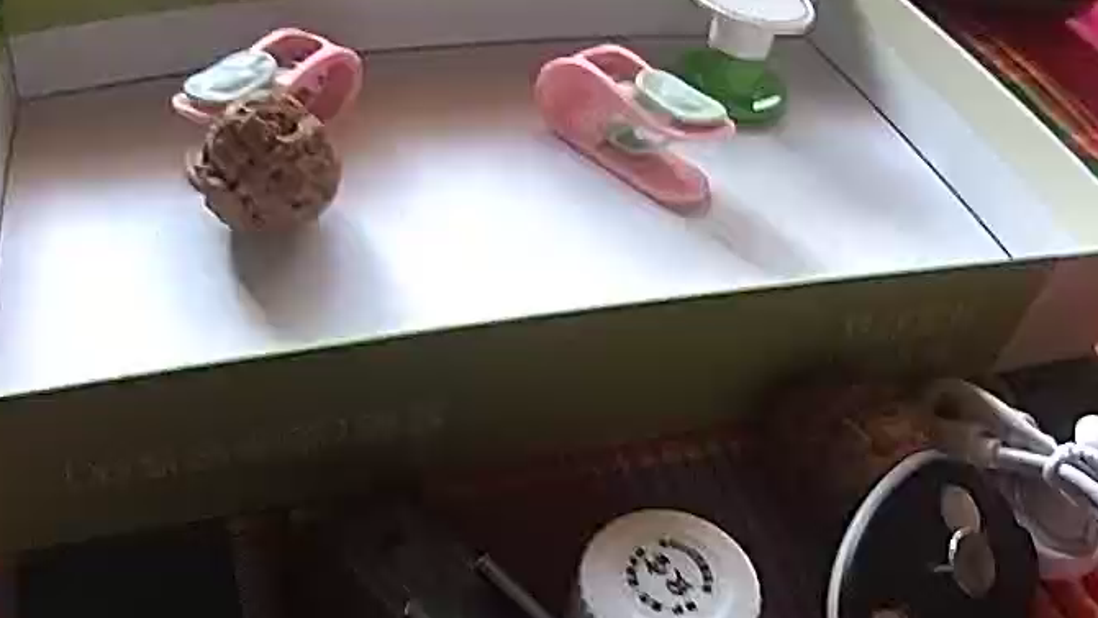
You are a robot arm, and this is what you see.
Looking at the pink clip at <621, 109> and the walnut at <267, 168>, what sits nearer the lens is the walnut.
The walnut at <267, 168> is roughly 1 in across.
